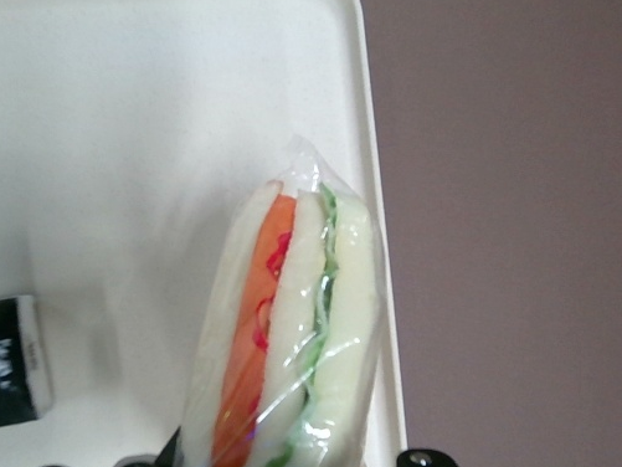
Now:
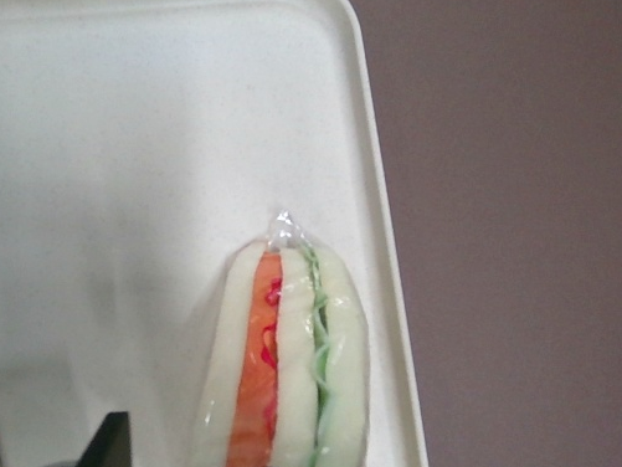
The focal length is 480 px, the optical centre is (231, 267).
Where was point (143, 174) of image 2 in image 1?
[170, 132]
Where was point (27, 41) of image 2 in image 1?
[74, 13]
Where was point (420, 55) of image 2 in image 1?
[414, 35]
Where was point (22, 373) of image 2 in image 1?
[65, 294]
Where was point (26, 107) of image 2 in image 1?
[72, 70]
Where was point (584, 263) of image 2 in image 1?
[548, 225]
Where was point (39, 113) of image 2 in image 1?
[83, 76]
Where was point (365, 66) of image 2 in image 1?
[365, 44]
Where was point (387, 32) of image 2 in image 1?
[387, 14]
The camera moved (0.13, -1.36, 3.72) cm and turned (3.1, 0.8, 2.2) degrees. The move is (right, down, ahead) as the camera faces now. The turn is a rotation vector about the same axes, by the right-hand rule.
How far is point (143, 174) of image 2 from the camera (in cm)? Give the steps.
Match in image 1: (170, 132)
Lens distortion: small
With the camera's turn undone = (170, 132) rotated by (-3.1, -0.8, -2.2) degrees = (159, 162)
Disparity in x = 159 - 143 = 16 px
Pixels from centre = 159 - 231 = -72 px
Depth = (focal length × move right - pixels from centre × move ahead) / disparity = (480 × 0.13 - (-72) × 3.72) / 16 = (62.4 - (-267.84)) / 16 = 330.24 / 16 = 20.6 cm
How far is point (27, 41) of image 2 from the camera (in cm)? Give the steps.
Match in image 1: (74, 13)
Lens distortion: small
With the camera's turn undone = (74, 13) rotated by (-3.1, -0.8, -2.2) degrees = (62, 50)
Disparity in x = 62 - 27 = 35 px
Pixels from centre = 62 - 231 = -169 px
Depth = (focal length × move right - pixels from centre × move ahead) / disparity = (480 × 0.13 - (-169) × 3.72) / 35 = (62.4 - (-628.68)) / 35 = 691.08 / 35 = 19.7 cm
